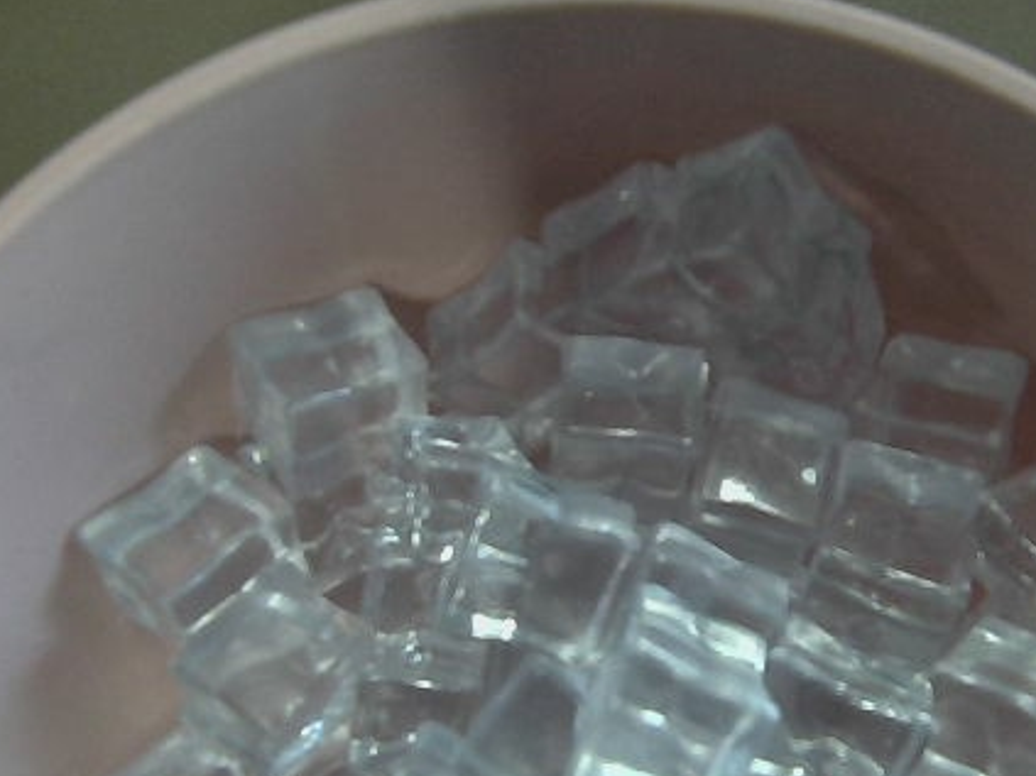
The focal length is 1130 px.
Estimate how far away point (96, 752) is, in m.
0.181
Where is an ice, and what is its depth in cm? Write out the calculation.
Location: (194, 532)
Opposite edges: (108, 589), (273, 492)
Size in the image = √((273 − 108)² + (589 − 492)²) = 191 px
Actual size ≈ 2.8 cm
Depth = focal length × actual size ÷ size in the image = 1130 × 2.8 ÷ 191 = 16.6 cm
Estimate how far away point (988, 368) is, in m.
0.171
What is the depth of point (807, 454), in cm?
16.6
